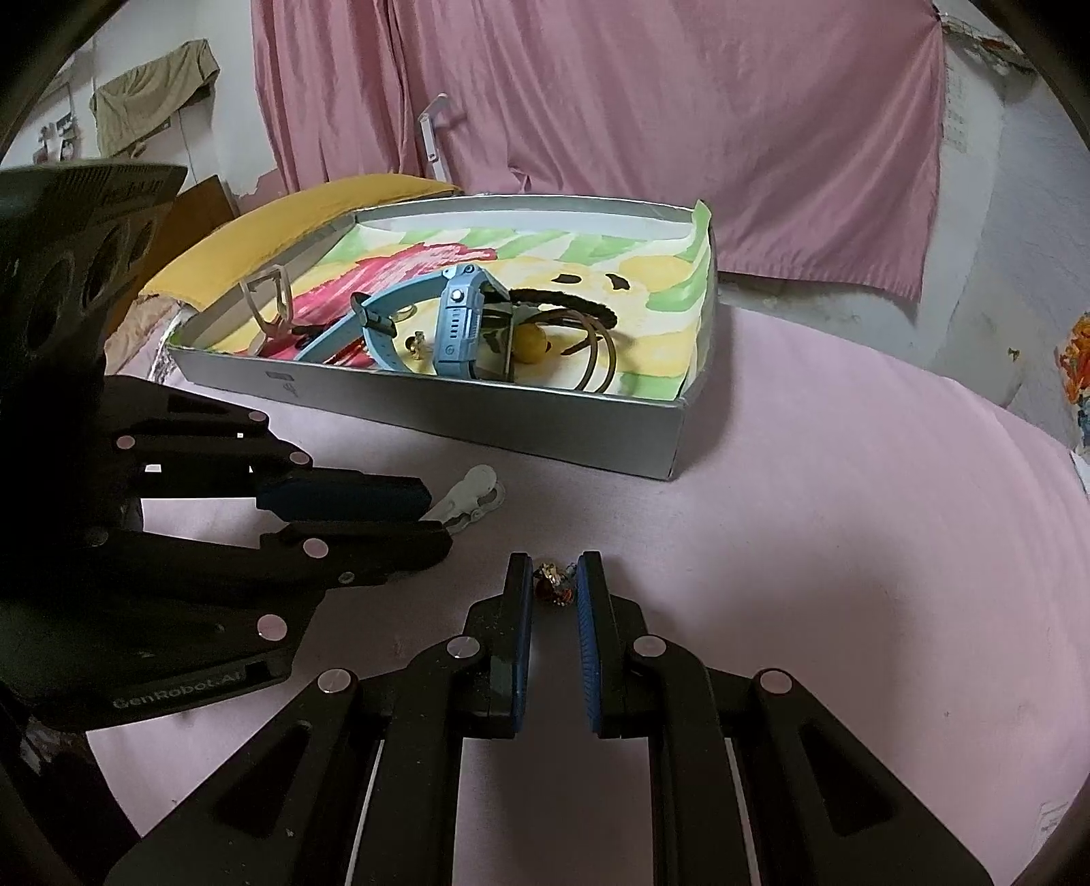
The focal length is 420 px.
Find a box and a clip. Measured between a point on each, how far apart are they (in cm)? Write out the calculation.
Box: at (546, 430), depth: about 14.4 cm
Clip: at (471, 495), depth: about 14.3 cm
Offset across the image: about 3.4 cm
Depth offset = 14.4 - 14.3 = 0.1 cm
Distance = sqrt(offset across the image^2 + depth offset^2) = sqrt(3.4^2 + 0.1^2) = 3.4 cm
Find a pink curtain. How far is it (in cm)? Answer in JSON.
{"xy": [614, 123], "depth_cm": 89.5}
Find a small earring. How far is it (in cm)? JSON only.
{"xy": [554, 585], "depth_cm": 11.8}
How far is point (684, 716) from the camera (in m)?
0.058
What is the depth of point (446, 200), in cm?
33.0
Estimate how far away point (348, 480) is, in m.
0.123
